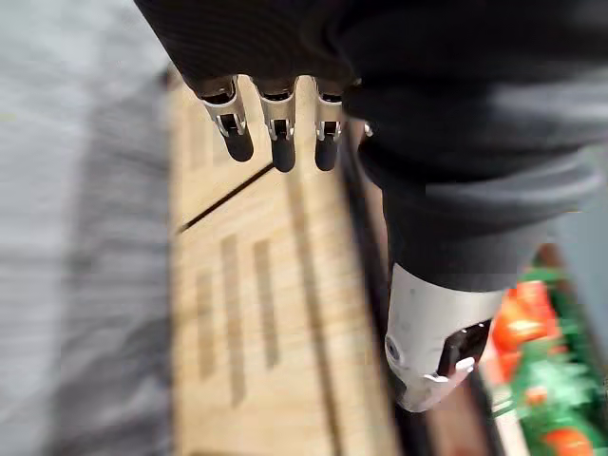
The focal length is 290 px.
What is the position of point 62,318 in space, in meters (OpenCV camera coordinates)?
(-0.449, 0.149, 0.513)

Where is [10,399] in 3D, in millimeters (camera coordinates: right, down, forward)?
(-458, 249, 424)

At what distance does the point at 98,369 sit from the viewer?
1.704 ft

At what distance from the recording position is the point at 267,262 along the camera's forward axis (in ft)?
1.36

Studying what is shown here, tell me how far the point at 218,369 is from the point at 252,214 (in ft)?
0.79

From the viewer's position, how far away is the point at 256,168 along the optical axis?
0.48m

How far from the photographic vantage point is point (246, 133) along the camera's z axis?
0.492 feet

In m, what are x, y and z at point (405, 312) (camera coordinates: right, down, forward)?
(0.028, 0.023, 0.087)

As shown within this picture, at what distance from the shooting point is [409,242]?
0.07 metres

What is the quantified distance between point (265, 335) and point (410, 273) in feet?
1.13

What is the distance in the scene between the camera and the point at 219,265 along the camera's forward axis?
18.87 inches

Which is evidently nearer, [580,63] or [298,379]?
[580,63]

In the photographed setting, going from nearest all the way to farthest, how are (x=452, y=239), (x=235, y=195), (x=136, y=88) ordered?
1. (x=452, y=239)
2. (x=235, y=195)
3. (x=136, y=88)

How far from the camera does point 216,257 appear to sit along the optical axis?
49.0cm

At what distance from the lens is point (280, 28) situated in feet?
0.21

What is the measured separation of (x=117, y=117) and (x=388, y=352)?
3.129 ft

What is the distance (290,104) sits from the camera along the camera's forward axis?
0.14m

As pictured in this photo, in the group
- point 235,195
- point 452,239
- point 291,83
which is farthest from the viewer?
point 235,195

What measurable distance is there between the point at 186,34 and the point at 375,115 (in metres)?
0.05

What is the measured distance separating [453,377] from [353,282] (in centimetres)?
23.3

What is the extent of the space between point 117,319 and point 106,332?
0.03 m

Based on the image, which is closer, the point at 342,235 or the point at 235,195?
the point at 342,235

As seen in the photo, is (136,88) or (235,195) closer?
(235,195)
